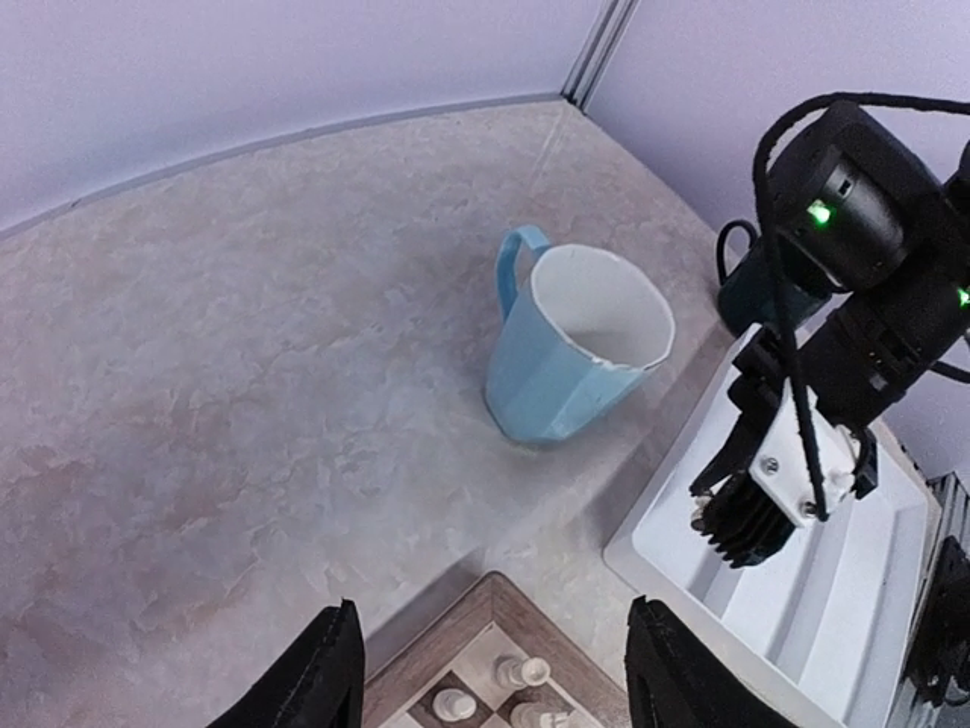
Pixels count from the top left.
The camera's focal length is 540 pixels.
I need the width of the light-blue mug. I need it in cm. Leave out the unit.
9.0

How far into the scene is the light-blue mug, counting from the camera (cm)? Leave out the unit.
33.0

